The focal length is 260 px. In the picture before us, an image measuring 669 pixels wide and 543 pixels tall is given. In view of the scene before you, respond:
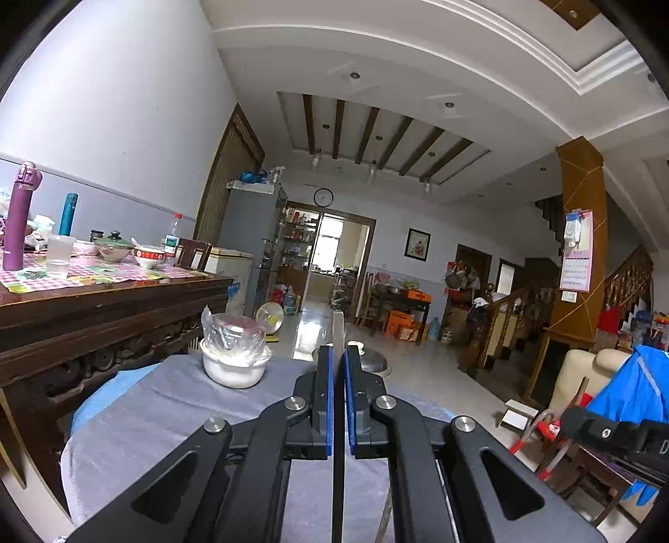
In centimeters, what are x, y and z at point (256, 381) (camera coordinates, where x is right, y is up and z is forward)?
(-19.3, -23.8, 59.2)

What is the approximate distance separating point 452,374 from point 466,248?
124.07 inches

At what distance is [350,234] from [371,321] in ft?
5.84

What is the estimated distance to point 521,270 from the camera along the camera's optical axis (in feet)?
16.59

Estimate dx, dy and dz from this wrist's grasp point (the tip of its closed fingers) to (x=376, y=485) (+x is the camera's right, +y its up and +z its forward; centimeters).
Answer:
(7.1, -29.4, 19.7)

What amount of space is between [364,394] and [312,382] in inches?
0.86

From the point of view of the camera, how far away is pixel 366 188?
481.0 centimetres

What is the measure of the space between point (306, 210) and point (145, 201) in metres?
3.59

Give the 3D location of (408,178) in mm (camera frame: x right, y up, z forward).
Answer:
(1311, 1900, 4098)

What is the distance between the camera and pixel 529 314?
2876 millimetres

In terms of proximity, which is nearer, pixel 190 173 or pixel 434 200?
pixel 190 173

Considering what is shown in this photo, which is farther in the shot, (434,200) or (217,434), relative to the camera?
(434,200)

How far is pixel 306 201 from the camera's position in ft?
15.70

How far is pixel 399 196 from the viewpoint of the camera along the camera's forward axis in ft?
15.92

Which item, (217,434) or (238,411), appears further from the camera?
(238,411)

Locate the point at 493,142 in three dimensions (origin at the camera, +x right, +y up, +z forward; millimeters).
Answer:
(1827, 1660, 2183)

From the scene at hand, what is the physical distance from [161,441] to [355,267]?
16.226 ft

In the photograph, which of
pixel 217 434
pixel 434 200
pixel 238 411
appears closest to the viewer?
pixel 217 434

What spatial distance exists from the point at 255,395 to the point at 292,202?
183.68 inches

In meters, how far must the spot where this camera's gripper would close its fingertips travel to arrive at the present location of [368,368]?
0.53

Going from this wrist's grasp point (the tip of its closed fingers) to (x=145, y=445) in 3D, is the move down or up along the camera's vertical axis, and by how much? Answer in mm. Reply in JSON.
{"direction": "down", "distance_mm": 215}

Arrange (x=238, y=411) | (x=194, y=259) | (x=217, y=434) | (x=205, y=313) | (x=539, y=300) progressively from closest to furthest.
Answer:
(x=217, y=434)
(x=238, y=411)
(x=205, y=313)
(x=194, y=259)
(x=539, y=300)

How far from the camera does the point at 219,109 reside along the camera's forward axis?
6.552ft

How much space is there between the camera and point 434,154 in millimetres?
3128

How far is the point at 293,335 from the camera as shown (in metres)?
3.26

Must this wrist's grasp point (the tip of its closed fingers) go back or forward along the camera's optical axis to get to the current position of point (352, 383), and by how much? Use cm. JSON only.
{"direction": "back", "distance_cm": 4.0}

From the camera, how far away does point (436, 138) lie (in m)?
2.60
